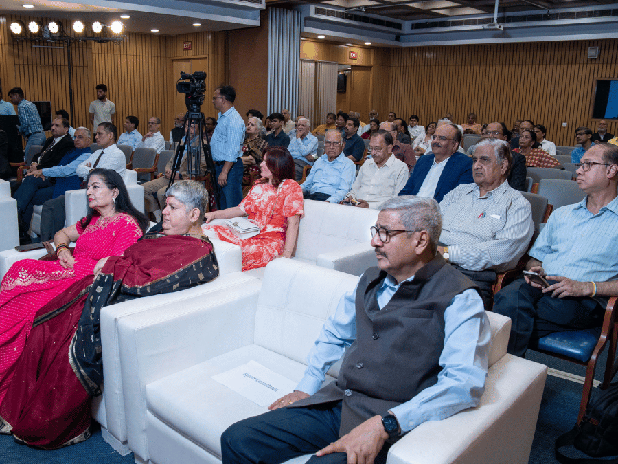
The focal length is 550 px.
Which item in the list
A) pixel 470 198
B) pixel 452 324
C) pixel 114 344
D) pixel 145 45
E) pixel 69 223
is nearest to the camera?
pixel 452 324

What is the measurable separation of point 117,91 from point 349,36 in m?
5.31

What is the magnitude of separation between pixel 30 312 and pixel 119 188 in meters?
0.80

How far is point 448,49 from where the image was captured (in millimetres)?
14162

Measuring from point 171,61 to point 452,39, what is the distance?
656 centimetres

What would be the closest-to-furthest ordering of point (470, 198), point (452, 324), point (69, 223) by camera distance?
1. point (452, 324)
2. point (470, 198)
3. point (69, 223)

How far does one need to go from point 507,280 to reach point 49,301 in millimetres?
2431

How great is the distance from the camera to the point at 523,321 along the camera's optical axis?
103 inches

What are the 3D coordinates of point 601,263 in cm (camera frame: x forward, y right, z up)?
(269, 137, -15)

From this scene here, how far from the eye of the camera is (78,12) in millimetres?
8739

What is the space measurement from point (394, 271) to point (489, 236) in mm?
1551

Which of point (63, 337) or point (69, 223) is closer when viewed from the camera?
point (63, 337)

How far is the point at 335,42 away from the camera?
45.0 feet

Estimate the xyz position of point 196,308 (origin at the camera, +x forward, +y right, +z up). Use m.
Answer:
(2.28, -0.47, -0.32)

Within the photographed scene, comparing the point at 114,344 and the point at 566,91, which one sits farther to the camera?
the point at 566,91

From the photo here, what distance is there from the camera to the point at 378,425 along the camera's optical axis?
5.14ft

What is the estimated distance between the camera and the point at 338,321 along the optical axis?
1903 mm

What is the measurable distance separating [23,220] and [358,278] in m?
4.42

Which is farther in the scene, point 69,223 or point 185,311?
point 69,223

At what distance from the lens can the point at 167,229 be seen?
2700mm

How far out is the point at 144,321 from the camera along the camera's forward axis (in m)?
2.13

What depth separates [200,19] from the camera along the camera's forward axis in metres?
9.37

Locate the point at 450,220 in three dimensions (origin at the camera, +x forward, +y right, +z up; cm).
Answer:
(340, 85, 7)
